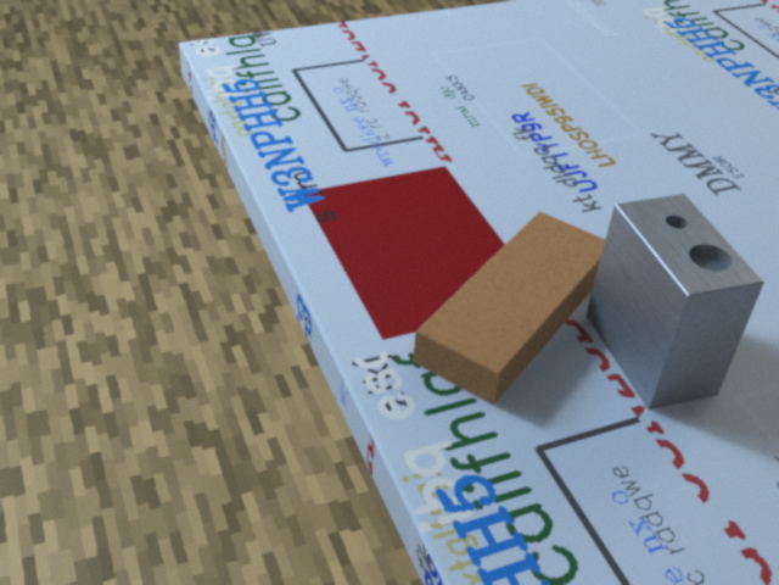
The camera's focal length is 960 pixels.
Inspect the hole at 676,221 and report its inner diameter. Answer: 0.4 in
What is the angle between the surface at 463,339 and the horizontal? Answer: 0 deg
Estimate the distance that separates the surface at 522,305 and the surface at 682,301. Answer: 3.6 in
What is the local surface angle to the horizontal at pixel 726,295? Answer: 89 deg
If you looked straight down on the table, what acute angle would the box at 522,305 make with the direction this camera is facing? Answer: 32 deg
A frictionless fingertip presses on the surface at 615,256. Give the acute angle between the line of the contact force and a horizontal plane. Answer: 0 deg
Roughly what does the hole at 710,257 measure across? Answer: 0.8 in
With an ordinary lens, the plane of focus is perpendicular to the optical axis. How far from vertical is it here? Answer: 41 deg
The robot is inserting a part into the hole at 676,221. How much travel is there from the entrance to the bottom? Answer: 0.2 in
